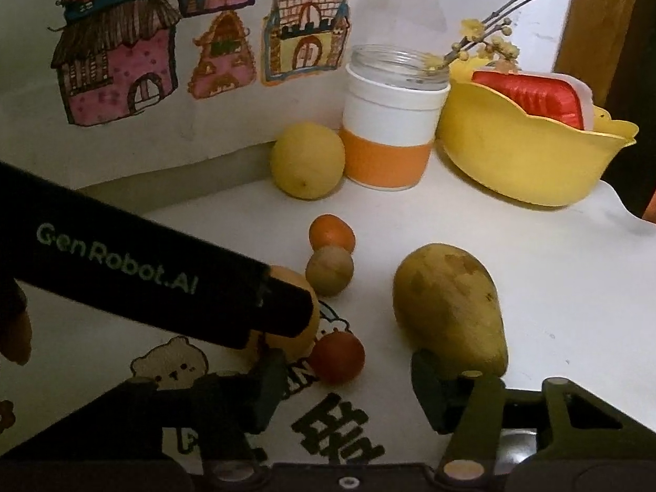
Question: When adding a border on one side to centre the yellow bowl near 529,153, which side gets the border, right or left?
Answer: right

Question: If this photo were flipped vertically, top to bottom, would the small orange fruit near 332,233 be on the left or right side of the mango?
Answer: left

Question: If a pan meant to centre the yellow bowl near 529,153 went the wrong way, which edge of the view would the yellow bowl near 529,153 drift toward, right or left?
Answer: right

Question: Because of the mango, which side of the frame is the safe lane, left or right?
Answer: left

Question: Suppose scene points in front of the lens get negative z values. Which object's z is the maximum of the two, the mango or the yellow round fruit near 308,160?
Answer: the mango

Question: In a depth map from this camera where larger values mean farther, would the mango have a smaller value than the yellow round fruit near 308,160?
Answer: yes

